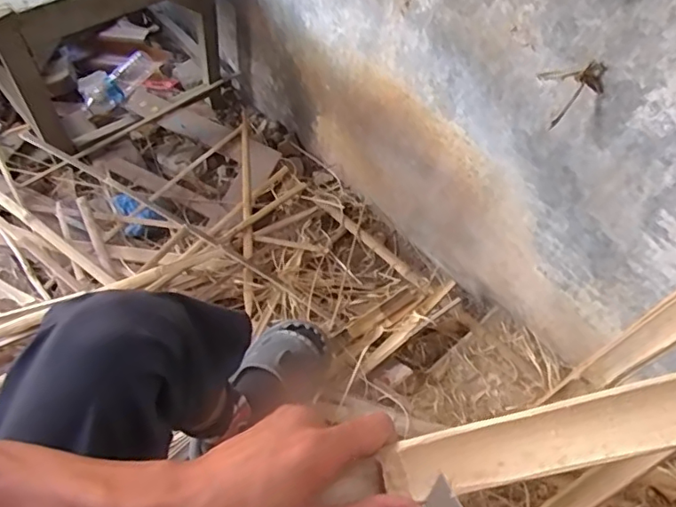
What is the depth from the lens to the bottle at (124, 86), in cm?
134.8
